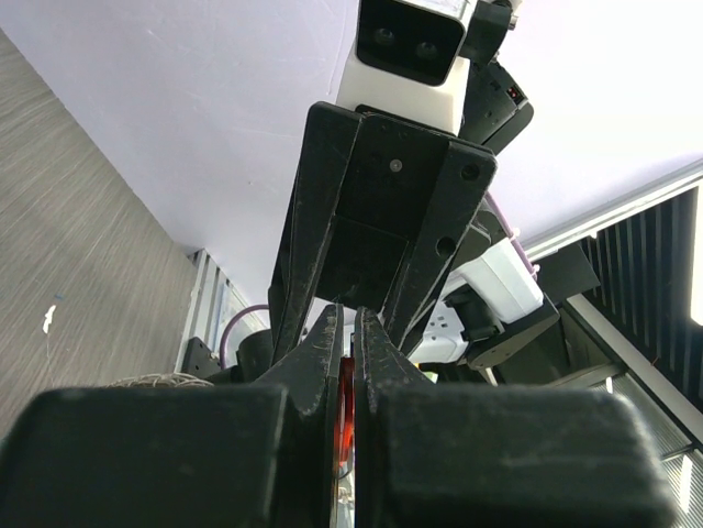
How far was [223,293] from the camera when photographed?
741 millimetres

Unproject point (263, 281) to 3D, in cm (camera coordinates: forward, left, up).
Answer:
(81.3, 16.6, -2.9)

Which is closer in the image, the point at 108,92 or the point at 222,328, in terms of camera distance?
the point at 108,92

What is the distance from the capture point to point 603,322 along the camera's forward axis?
432.6cm

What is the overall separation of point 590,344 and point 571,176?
14.603 ft

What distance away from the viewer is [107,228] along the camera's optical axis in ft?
1.657

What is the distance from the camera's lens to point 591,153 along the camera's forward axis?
0.757m

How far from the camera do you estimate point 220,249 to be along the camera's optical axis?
75.6 cm

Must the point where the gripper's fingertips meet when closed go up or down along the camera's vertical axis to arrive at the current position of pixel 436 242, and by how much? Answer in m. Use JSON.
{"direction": "up", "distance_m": 0.027}

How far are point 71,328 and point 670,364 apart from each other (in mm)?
4403

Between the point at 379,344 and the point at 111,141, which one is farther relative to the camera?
the point at 111,141

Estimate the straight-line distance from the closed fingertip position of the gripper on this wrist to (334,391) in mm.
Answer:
70

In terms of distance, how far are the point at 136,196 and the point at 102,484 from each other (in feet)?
2.149

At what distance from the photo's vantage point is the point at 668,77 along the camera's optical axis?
2.281ft

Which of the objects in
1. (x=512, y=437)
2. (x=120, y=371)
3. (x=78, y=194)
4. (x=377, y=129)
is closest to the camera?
(x=512, y=437)

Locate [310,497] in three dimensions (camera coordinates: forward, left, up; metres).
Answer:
(0.062, 0.006, -0.033)

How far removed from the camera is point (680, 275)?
9.900ft

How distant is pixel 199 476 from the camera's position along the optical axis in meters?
0.030

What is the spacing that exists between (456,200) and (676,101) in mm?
784

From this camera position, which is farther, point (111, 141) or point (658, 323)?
point (658, 323)

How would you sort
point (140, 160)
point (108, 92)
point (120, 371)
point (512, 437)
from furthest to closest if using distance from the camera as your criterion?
point (140, 160) > point (108, 92) > point (120, 371) > point (512, 437)

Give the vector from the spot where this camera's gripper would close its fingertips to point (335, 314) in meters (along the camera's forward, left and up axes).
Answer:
(-0.016, 0.003, 0.002)

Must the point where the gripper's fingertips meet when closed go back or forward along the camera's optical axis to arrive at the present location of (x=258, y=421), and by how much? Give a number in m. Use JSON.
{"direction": "back", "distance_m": 0.116}

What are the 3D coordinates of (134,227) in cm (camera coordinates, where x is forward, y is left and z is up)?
(56.4, 28.6, 5.1)

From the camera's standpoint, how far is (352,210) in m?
0.198

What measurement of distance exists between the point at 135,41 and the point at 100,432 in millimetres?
660

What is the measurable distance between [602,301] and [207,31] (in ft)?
15.521
